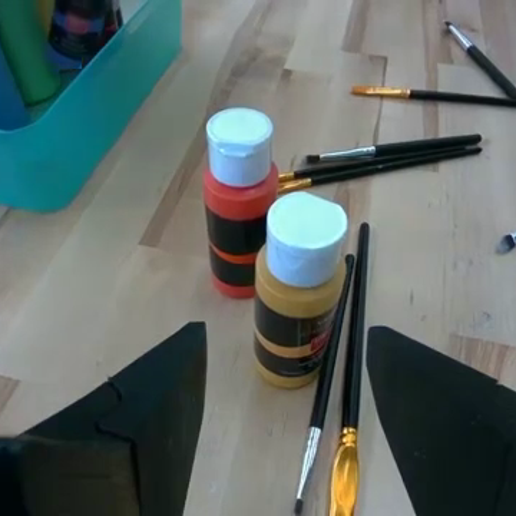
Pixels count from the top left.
[request] How far am I from the ochre bottle at pixel (301, 264), measured at the fingertips? Answer in a sentence.
[reply] It measures 5 centimetres.
